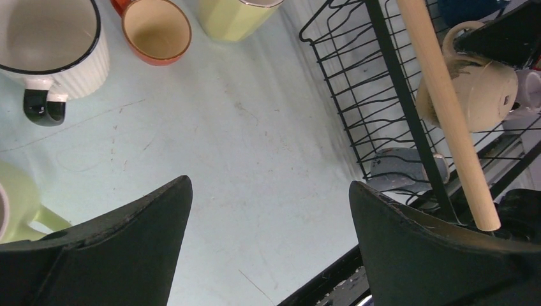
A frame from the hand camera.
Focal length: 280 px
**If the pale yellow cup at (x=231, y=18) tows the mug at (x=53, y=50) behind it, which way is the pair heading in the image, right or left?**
right

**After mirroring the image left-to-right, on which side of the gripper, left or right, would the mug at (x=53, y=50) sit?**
right

